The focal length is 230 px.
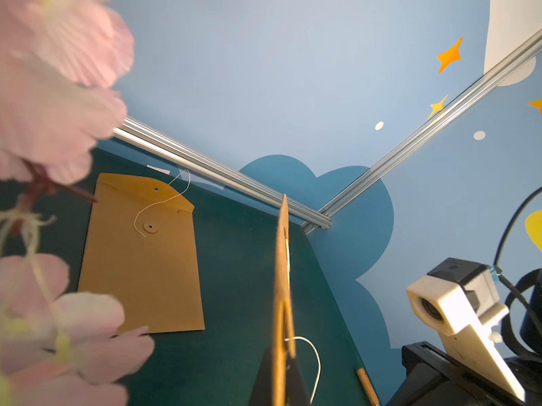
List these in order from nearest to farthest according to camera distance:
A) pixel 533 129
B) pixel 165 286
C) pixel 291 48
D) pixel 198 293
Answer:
pixel 165 286, pixel 198 293, pixel 291 48, pixel 533 129

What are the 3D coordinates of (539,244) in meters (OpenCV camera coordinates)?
(0.612, 0.087, 0.491)

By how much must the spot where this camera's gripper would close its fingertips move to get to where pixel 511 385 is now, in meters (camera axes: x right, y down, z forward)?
(0.156, 0.055, 0.045)

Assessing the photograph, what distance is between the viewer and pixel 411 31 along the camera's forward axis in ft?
1.562

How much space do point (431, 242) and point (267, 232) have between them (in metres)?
0.467

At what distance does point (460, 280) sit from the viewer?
14.7cm

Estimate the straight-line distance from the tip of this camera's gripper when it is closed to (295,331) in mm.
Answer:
465

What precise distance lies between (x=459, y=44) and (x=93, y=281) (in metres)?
0.819

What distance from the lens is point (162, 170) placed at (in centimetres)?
50.8

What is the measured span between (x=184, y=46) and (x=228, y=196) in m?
0.328

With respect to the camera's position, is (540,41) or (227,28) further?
(540,41)

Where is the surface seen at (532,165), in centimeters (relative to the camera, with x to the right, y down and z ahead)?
(63.0, -8.4, 53.5)

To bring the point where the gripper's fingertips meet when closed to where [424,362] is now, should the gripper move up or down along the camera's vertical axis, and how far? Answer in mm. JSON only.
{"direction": "down", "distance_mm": 70}

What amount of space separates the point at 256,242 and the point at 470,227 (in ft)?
1.849

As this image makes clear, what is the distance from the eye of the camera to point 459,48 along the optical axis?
0.538 meters

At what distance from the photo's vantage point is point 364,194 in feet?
2.578

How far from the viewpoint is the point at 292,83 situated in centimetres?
48.1

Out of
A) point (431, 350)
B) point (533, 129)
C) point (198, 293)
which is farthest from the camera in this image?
point (533, 129)

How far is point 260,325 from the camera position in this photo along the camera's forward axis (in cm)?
43.8

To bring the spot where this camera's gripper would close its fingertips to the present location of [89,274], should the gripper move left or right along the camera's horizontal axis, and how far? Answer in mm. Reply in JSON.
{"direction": "left", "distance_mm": 234}

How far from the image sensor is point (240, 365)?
0.360 metres

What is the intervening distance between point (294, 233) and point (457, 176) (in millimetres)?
497

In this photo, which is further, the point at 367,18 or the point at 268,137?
the point at 268,137

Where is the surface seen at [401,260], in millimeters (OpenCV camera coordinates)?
(394, 164, 659)

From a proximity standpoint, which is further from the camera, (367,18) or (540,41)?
(540,41)

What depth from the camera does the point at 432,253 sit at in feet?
2.020

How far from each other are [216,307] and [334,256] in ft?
1.708
